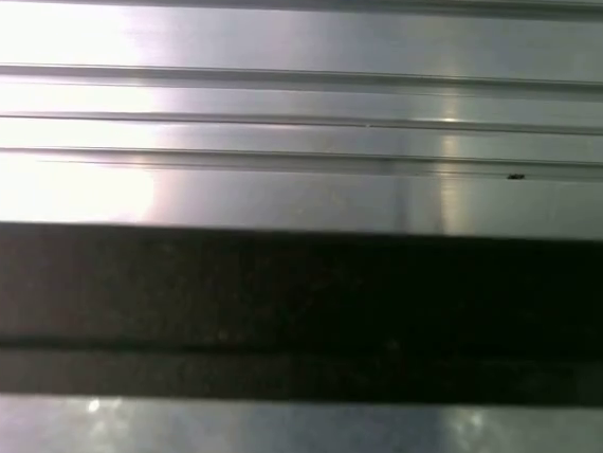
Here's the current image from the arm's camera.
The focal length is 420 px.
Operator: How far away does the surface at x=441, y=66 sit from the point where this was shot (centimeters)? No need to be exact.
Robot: 21
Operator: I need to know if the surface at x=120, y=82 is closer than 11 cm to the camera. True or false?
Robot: false
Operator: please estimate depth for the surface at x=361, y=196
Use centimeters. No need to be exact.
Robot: 21
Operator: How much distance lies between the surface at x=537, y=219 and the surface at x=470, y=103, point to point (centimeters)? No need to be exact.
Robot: 7
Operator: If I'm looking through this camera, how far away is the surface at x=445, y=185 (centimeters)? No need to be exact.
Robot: 21
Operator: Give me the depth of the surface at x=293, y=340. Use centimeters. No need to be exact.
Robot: 21
